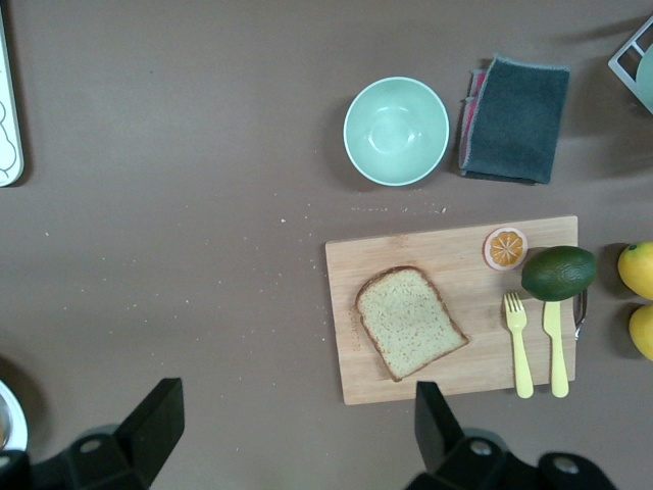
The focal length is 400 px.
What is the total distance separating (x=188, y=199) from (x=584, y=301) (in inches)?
21.59

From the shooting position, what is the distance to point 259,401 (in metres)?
0.57

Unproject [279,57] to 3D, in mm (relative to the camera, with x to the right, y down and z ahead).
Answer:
(-61, -232, 482)

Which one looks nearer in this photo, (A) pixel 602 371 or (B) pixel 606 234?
(B) pixel 606 234

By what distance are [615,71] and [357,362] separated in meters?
0.49

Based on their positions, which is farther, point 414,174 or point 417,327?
point 417,327

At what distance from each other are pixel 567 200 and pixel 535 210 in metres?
0.04

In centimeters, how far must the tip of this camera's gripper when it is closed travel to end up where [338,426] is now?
46.6

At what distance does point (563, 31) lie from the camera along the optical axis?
47.1 centimetres

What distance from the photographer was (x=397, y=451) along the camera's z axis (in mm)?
587

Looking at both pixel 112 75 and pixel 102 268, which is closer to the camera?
pixel 112 75

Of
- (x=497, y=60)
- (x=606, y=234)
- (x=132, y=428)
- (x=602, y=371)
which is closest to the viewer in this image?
(x=132, y=428)

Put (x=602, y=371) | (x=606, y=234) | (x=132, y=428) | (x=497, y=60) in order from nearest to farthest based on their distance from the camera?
(x=132, y=428)
(x=497, y=60)
(x=606, y=234)
(x=602, y=371)

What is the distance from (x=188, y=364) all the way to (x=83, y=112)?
365 mm

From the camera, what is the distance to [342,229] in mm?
523

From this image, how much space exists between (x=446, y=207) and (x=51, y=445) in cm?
68.1

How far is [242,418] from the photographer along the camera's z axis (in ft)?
1.91

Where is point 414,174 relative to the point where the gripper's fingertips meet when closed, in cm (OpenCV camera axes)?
(11.2, -14.6, 30.4)

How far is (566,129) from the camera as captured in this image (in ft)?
1.62

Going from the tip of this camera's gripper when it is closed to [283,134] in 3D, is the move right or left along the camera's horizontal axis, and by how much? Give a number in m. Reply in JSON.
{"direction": "left", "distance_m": 0.047}

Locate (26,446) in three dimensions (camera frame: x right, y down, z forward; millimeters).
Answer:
(-437, 288, 565)

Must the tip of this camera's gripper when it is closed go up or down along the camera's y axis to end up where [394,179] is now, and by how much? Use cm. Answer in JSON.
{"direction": "up", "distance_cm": 14.0}

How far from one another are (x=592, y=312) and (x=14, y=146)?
797 mm

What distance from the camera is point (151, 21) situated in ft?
1.56

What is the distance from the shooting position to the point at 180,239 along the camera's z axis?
0.53 metres

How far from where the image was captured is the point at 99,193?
518 mm

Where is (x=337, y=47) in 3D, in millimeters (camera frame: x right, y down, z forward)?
(10, -243, 479)
